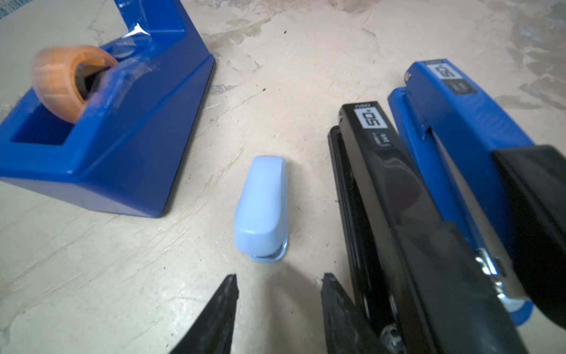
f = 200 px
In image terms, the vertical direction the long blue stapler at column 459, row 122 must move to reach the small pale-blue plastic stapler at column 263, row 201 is down.
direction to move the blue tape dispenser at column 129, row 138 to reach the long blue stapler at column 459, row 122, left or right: right
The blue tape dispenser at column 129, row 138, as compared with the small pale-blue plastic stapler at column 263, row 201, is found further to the left in the image.
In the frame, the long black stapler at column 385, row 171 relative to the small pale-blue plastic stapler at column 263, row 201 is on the right.
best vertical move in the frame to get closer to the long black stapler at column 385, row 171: up
